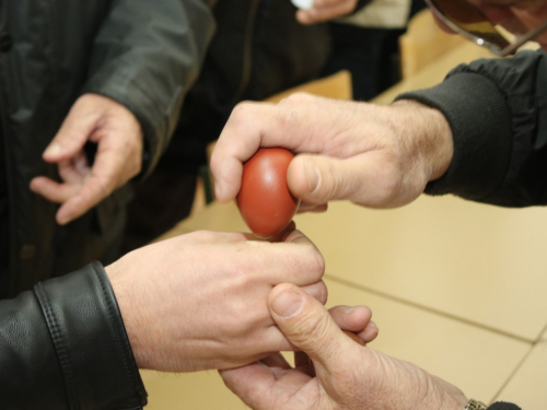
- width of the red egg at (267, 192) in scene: 3.5 centimetres.
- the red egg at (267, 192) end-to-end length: 5.6 centimetres.
